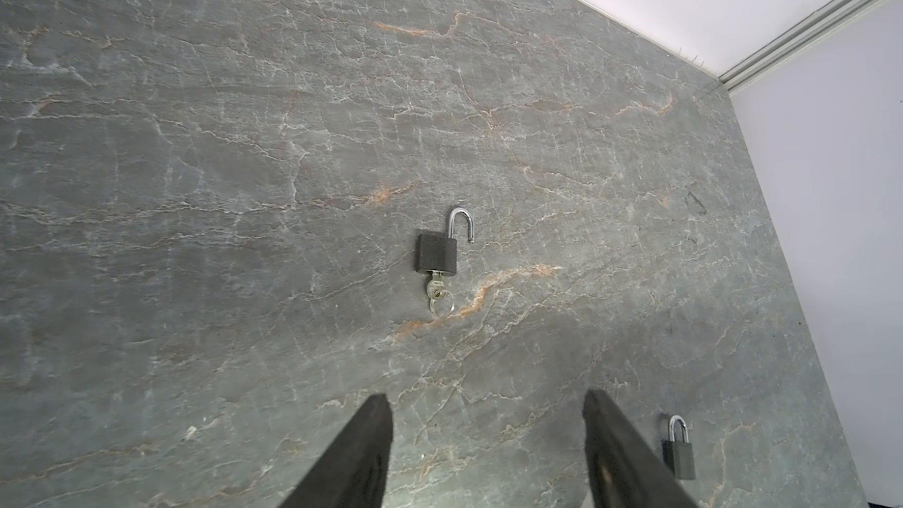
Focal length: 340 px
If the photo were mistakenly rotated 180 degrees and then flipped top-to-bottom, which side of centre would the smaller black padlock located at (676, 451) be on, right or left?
Left.

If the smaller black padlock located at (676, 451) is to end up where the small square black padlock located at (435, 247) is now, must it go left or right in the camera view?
Left.

